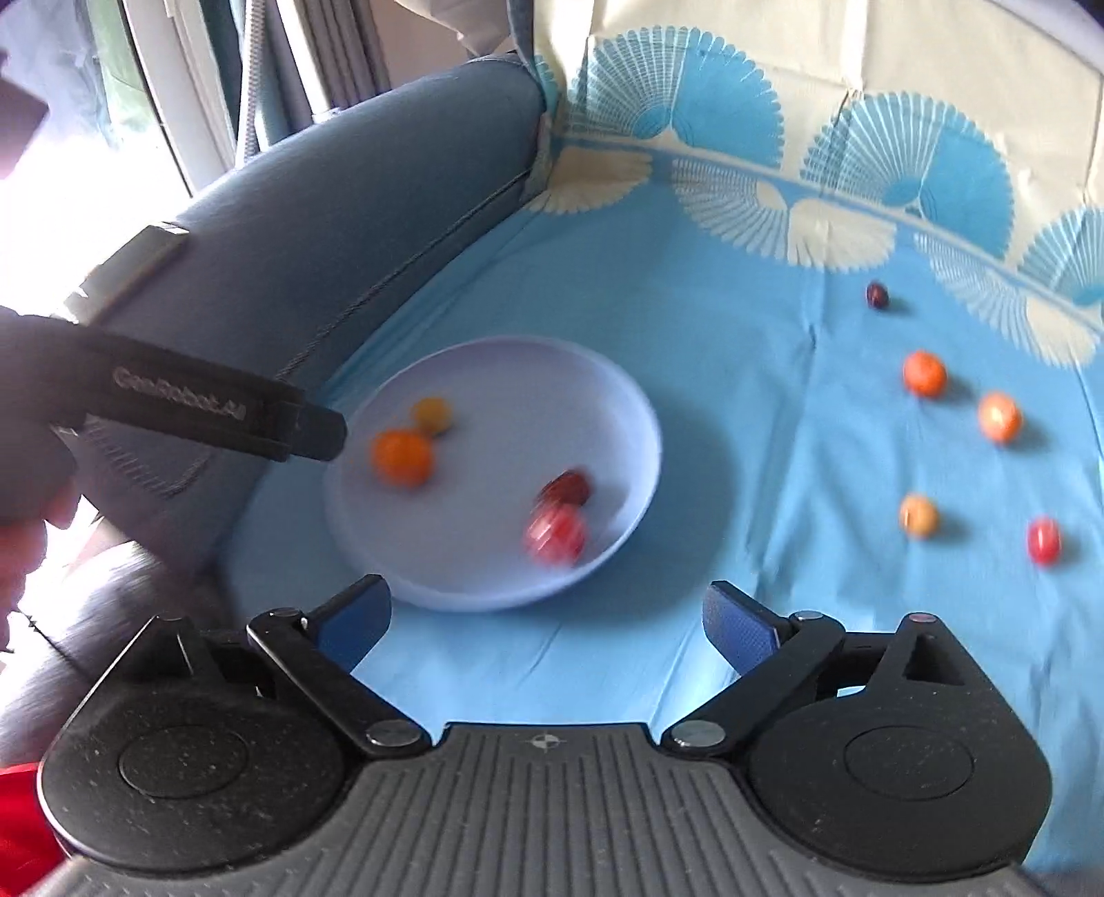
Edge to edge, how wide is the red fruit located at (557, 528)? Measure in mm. 31 millimeters
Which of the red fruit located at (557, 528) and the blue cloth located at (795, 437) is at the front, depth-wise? the red fruit
